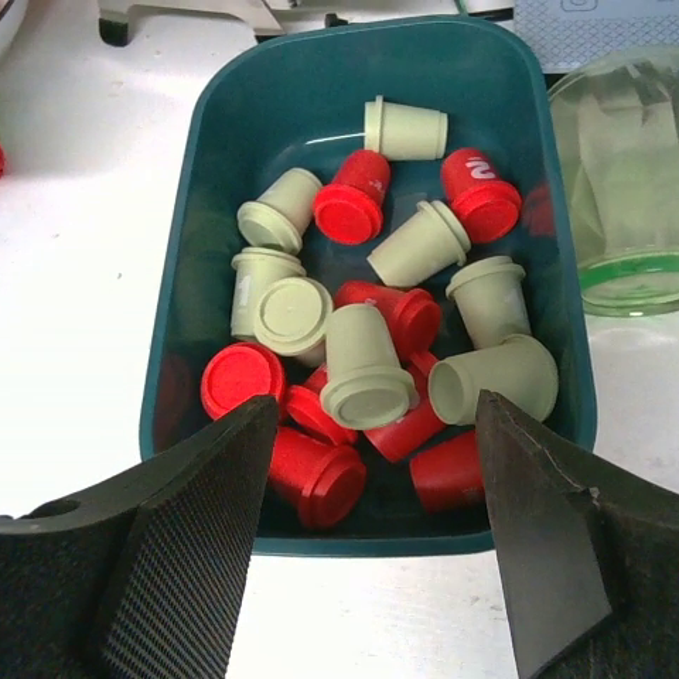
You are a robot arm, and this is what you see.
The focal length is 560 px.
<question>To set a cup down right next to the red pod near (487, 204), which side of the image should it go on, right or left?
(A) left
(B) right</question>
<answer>B</answer>
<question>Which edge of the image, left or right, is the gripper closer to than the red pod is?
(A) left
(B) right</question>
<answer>A</answer>
